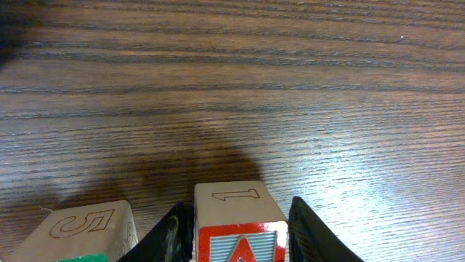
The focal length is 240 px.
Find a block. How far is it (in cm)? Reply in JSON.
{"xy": [241, 221], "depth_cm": 7.6}
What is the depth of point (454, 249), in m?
0.143
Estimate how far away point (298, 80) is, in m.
0.101
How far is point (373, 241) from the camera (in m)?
0.130
